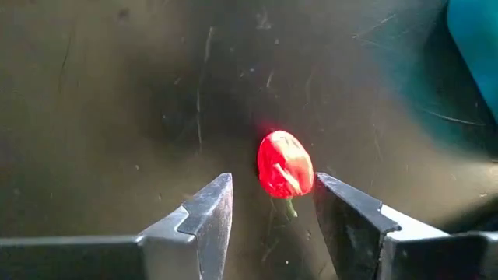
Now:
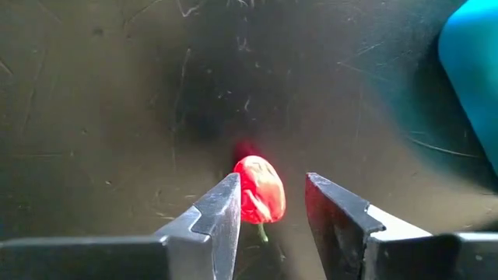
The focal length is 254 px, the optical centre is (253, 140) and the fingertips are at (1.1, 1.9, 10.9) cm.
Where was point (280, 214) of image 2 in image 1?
[309, 187]
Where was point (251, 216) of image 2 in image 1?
[281, 190]
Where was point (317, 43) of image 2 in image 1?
[333, 17]
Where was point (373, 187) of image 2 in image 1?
[390, 161]
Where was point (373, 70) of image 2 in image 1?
[387, 43]
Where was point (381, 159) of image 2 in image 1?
[397, 133]
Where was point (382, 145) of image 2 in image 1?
[397, 118]
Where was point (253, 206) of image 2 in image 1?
[283, 179]
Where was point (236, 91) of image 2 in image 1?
[258, 68]
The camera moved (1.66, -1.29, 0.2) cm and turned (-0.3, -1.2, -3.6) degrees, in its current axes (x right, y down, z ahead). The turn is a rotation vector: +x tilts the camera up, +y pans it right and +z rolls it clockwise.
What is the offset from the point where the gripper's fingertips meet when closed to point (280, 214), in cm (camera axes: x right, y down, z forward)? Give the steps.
In image 1: (309, 187)
Lens distortion: small
With the camera's turn undone = (309, 187) rotated by (0.3, 1.2, 3.6) degrees = (312, 189)
Disparity in x = 312 - 280 = 32 px
Pixels from centre = 312 - 253 = 59 px
Depth = (focal length * move right - pixels from centre * move ahead) / disparity = (254 * 1.66 - 59 * 0.2) / 32 = (421.64 - 11.8) / 32 = 409.84 / 32 = 12.8 cm
Right of the camera = (x - centre x) * depth / focal length = (280 - 253) * 12.8 / 254 = 1.4 cm
Down from the camera = (y - centre y) * depth / focal length = (214 - 140) * 12.8 / 254 = 3.7 cm
Offset = (right, down, depth) - fingertips = (1.4, 3.7, 12.8) - (1.1, 1.9, 10.9) = (0.3, 1.8, 1.9) cm
Would the fingertips close on that exact spot? no
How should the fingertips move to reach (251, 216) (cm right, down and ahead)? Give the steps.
In image 1: (281, 190)
Lens distortion: small
With the camera's turn undone = (281, 190) rotated by (0.3, 1.2, 3.6) degrees = (283, 191)
Disparity in x = 283 - 251 = 32 px
Pixels from centre = 283 - 253 = 30 px
Depth = (focal length * move right - pixels from centre * move ahead) / disparity = (254 * 1.66 - 30 * 0.2) / 32 = (421.64 - 6) / 32 = 415.64 / 32 = 13.0 cm
Right of the camera = (x - centre x) * depth / focal length = (251 - 253) * 13.0 / 254 = -0.1 cm
Down from the camera = (y - centre y) * depth / focal length = (216 - 140) * 13.0 / 254 = 3.9 cm
Offset = (right, down, depth) - fingertips = (-0.1, 3.9, 13.0) - (1.1, 1.9, 10.9) = (-1.2, 2.0, 2.1) cm
Would the fingertips close on that exact spot? no
